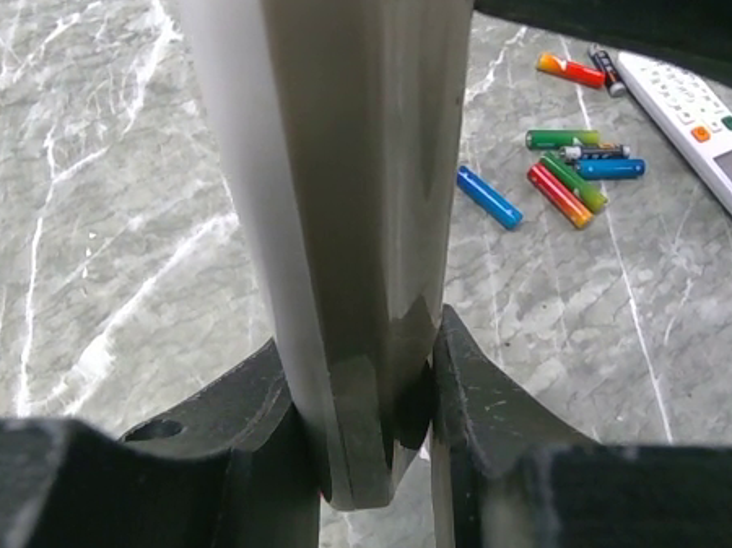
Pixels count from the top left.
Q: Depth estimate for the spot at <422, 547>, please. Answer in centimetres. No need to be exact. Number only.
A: 26
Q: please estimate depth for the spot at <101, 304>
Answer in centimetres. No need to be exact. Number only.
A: 29
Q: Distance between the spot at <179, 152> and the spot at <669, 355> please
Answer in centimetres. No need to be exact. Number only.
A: 27
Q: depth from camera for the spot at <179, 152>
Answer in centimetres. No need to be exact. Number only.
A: 33
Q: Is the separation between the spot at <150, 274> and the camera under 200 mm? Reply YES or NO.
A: NO
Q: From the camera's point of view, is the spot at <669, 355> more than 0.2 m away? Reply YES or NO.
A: YES
